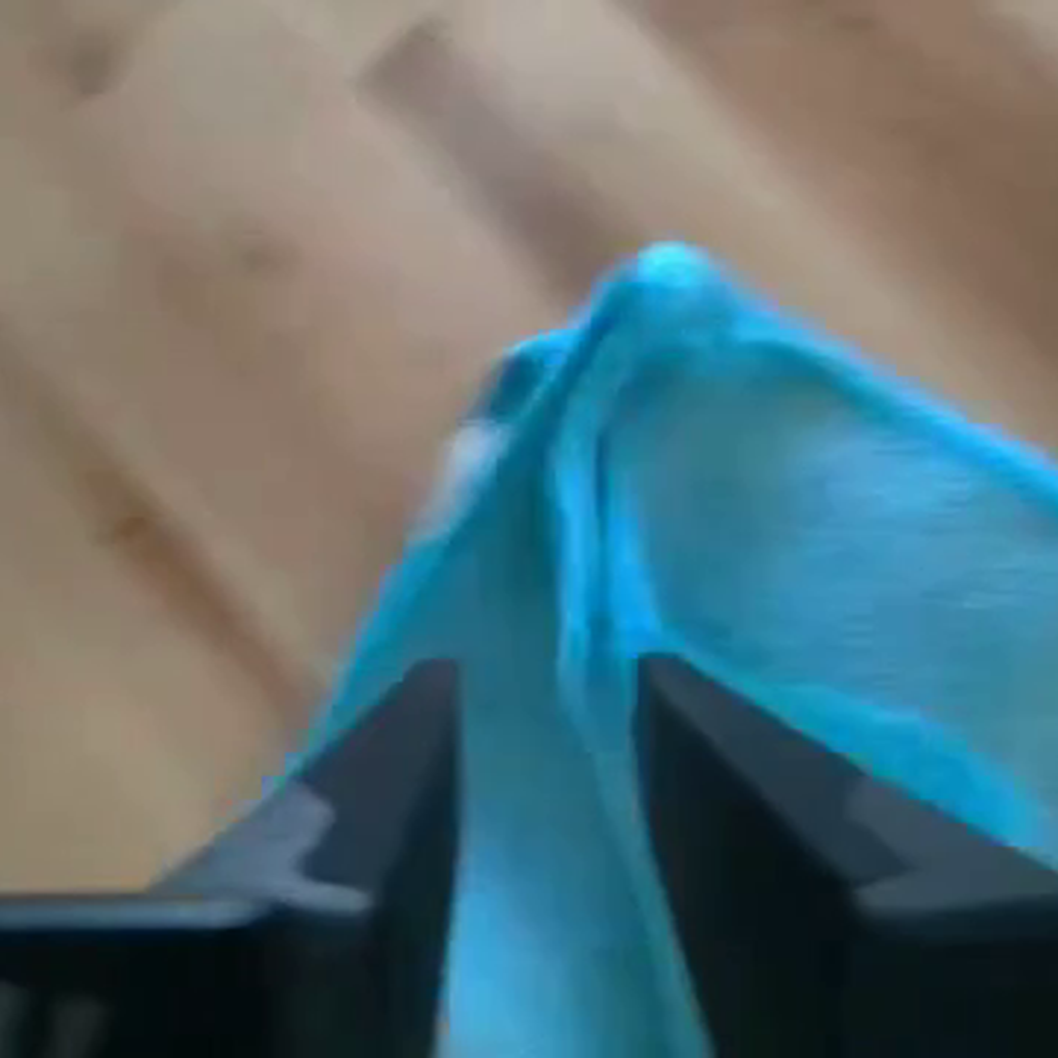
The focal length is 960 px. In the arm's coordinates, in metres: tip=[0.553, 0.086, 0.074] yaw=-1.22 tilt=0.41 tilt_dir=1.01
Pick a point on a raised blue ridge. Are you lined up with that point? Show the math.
Raised blue ridge: at (583, 559)
Spot straight below the gripper: (609, 627)
Error right in the picture ~ -0.004 m
Error up in the picture ~ 0.011 m
Picture right, in the arm's axes = (cos(yaw), sin(yaw)) = (cos(-1.22), sin(-1.22)) = (0.344, -0.939)
Picture up, in the arm's axes = (-sin(yaw), cos(yaw)) = (0.939, 0.344)
Move = error right * picture right + error up * picture up = -0.004 * (0.344, -0.939) + 0.011 * (0.939, 0.344) = (0.009, 0.008) m
Goal = tip + move = (0.553, 0.086) + (0.009, 0.008) = (0.562, 0.094) m
Distance to move = sqrt(0.009**2 + 0.008**2) = 0.012 m
Lined up (within 0.02 m)? 0.012 < 0.02, so yes
